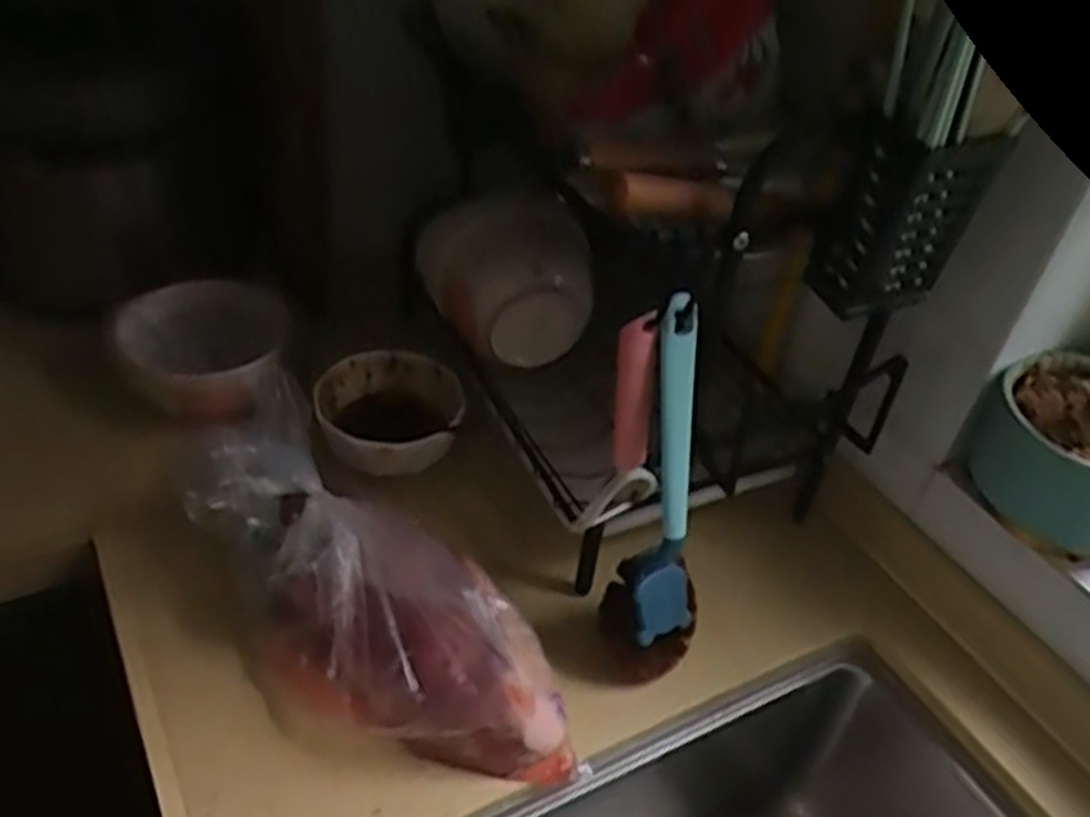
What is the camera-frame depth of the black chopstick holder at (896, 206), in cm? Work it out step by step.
Edge pixels: (809, 286), (1013, 139)
Real span across the line of sight ~ 16.1 cm
Apparent span = sqrt((1013 - 809)**2 + (286 - 139)**2) = 251 px
Focal length ~ 920 px
Distance from the camera = focal length * real span / apparent span = 920 * 16.1 / 251 = 59.0 cm
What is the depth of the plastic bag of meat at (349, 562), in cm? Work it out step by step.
Edge pixels: (201, 434), (547, 783)
Real span across the line of sight ~ 35.1 cm
Apparent span = sqrt((547 - 201)**2 + (783 - 434)**2) = 491 px
Distance from the camera = focal length * real span / apparent span = 920 * 35.1 / 491 = 65.8 cm
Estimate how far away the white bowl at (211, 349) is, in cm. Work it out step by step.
Edge pixels: (109, 330), (291, 330)
Real span across the line of sight ~ 16.8 cm
Apparent span = 291 - 109 = 182 px
Distance from the camera = focal length * real span / apparent span = 920 * 16.8 / 182 = 84.9 cm
